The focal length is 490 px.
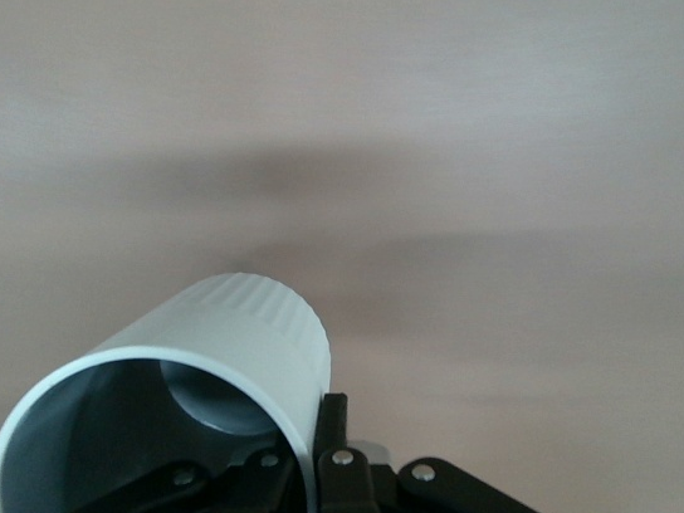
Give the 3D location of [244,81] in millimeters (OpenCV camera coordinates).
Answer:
(-55, -99, 273)

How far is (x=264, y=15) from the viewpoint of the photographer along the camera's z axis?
0.26 metres

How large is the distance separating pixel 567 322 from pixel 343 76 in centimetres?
19.6

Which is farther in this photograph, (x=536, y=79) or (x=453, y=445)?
(x=453, y=445)

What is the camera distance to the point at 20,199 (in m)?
0.31

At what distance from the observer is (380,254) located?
292mm

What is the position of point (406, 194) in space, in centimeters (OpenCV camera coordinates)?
(3.7, -3.6, 28.0)

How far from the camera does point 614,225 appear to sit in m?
0.27

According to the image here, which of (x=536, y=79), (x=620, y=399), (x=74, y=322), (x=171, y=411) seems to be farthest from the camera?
(x=74, y=322)

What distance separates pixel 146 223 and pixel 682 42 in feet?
1.04

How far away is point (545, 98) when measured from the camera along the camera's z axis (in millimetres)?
259

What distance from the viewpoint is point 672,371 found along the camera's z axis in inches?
11.50

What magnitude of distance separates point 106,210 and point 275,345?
0.21 meters

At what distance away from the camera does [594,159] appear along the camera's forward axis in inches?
10.40

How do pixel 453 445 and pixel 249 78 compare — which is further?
pixel 453 445

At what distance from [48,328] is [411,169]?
0.26 meters

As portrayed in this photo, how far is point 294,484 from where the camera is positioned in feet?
0.40

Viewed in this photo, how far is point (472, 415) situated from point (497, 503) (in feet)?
0.74

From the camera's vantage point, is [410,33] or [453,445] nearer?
[410,33]

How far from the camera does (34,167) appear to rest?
0.30 m

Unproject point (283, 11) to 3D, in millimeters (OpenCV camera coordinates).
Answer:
(-32, -133, 261)

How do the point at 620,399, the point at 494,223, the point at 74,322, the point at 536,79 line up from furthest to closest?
the point at 74,322 → the point at 620,399 → the point at 494,223 → the point at 536,79

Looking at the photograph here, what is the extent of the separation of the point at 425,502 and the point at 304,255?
0.20 m
